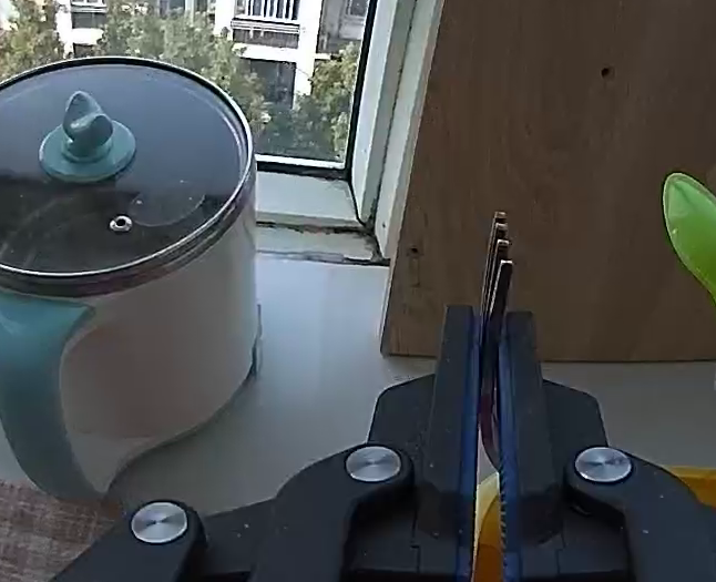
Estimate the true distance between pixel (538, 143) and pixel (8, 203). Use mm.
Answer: Looks like 263 mm.
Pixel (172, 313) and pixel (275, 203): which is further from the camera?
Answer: Probably pixel (275, 203).
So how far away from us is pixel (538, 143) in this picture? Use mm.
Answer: Looks like 340 mm.
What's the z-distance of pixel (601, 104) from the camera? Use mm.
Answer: About 325 mm.
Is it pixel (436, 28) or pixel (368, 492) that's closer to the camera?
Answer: Looks like pixel (368, 492).
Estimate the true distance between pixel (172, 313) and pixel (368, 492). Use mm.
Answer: Straight line: 230 mm.
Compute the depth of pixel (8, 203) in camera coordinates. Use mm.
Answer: Around 277 mm.
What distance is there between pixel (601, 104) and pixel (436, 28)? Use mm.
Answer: 96 mm
